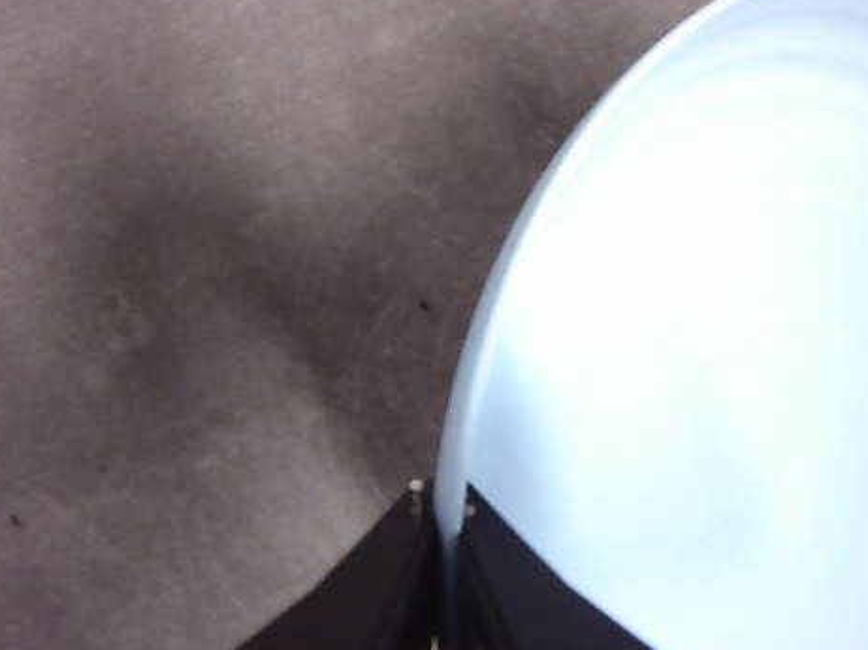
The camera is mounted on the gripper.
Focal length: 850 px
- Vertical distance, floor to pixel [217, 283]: 0.0 centimetres.
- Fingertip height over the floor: 15.3 centimetres.
